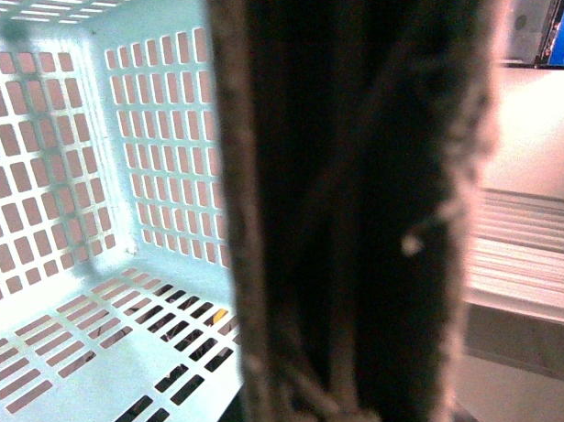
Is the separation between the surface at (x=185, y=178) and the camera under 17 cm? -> no
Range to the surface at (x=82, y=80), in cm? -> about 29.0 cm
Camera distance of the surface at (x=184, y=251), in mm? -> about 325 mm
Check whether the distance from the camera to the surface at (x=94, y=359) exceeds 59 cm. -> no
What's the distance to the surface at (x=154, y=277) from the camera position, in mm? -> about 327 mm
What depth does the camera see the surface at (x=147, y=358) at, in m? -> about 0.249 m
